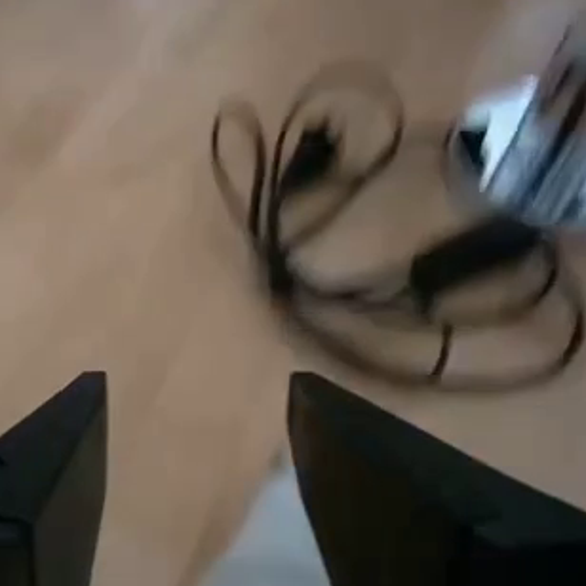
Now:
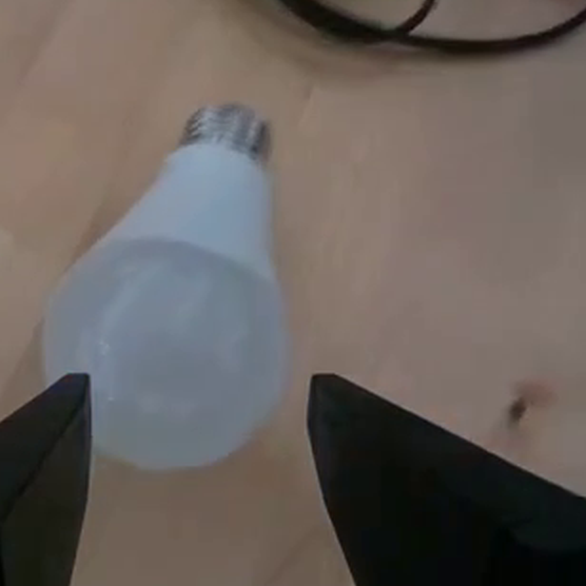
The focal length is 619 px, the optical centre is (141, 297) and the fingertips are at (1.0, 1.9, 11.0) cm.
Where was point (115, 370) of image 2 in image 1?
out of view
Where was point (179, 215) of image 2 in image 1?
[273, 529]
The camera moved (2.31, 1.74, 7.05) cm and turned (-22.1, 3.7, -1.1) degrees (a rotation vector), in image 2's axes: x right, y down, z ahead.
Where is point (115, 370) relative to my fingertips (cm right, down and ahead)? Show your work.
Same point in image 1: out of view, so can't triangulate
Depth ≈ 12.1 cm
Right of the camera = (x - centre x) × depth / focal length = (115 - 141) × 12.1 / 619 = -0.5 cm
Down from the camera = (y - centre y) × depth / focal length = (370 - 297) × 12.1 / 619 = 1.4 cm
Offset = (right, down, depth) - fingertips = (-0.5, 1.4, 12.1) - (1.0, 1.9, 11.0) = (-1.5, -0.5, 1.1) cm
If I closed now, would that point be between the fingertips? maybe
